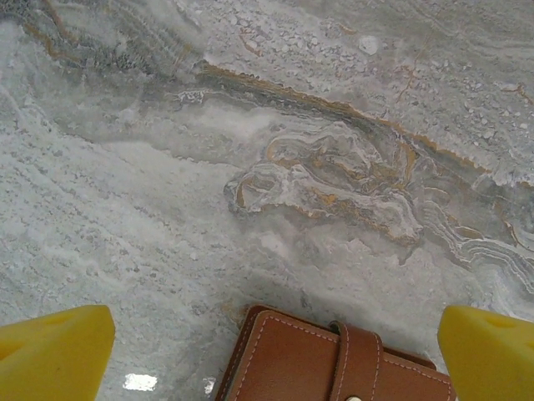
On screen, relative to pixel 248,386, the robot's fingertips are higher.
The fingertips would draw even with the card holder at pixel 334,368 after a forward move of 3cm.
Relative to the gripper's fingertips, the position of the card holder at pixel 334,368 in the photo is lower.
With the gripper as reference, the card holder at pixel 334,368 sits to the right.
